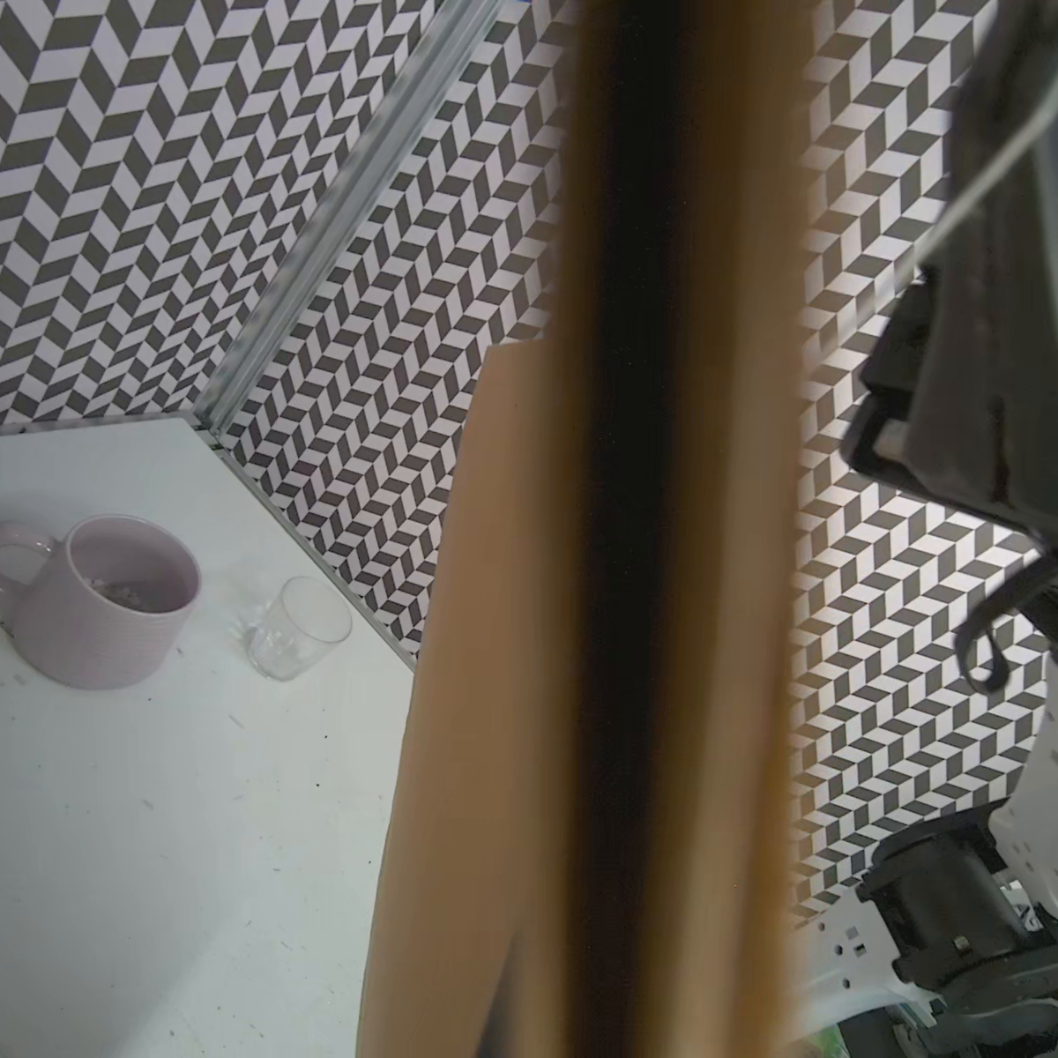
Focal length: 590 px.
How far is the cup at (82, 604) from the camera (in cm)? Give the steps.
True size: about 11.5 cm
Edges: (78, 524), (88, 688)
Size in pixels = sqrt((88 - 78)^2 + (688 - 524)^2) = 164 px
Distance = focal length * true size / size in pixels = 590 * 11.5 / 164 = 41.4 cm
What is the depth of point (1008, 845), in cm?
33.2
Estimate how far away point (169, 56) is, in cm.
40.0
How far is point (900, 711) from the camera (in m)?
0.67
